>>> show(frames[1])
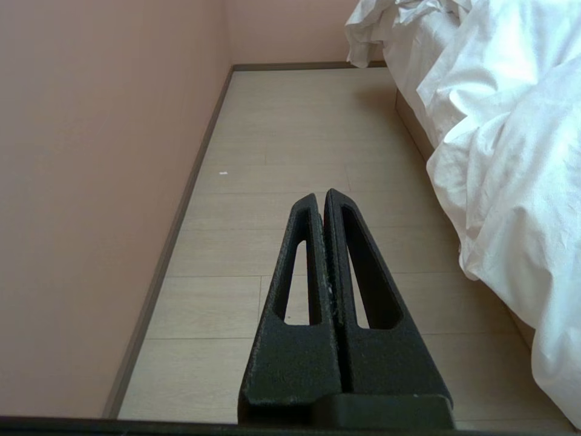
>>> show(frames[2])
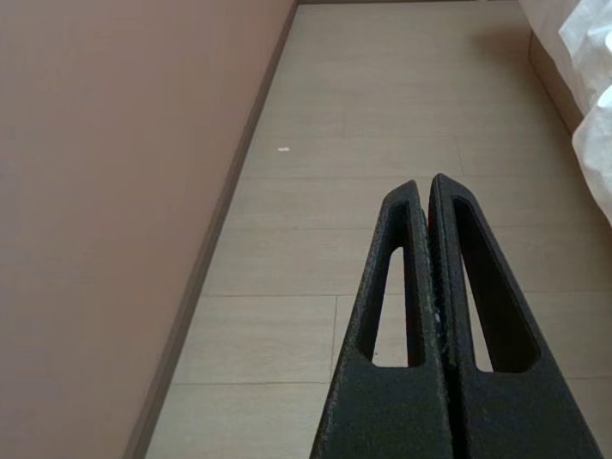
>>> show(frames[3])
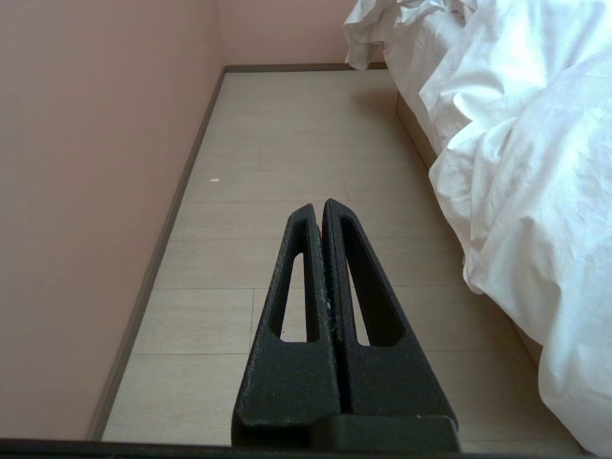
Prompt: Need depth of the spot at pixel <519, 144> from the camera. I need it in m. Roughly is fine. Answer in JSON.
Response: {"result_m": 0.54}

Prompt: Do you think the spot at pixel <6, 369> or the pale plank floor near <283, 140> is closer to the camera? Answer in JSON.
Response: {"result": "spot at pixel <6, 369>"}

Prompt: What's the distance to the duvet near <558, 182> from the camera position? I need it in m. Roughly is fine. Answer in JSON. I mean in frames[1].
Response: {"result_m": 0.46}

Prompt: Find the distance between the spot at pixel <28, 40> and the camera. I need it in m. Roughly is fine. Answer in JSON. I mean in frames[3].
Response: {"result_m": 0.53}

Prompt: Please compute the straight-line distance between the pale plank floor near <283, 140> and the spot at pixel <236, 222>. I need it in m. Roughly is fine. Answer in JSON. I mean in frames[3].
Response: {"result_m": 0.47}

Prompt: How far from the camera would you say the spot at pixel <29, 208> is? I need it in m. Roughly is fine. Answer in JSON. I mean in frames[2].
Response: {"result_m": 0.58}

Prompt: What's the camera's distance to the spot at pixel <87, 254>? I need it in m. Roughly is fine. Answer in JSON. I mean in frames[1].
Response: {"result_m": 0.66}

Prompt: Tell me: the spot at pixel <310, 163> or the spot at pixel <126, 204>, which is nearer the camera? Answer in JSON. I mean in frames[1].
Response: {"result": "spot at pixel <126, 204>"}

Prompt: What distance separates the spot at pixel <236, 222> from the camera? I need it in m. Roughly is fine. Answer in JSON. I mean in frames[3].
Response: {"result_m": 1.23}

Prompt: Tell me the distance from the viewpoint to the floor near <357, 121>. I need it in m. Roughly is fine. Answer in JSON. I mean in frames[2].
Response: {"result_m": 1.46}

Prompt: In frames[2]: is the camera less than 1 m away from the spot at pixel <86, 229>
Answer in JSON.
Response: {"result": true}

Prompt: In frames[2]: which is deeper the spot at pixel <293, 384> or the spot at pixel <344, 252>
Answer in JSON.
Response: {"result": "spot at pixel <344, 252>"}

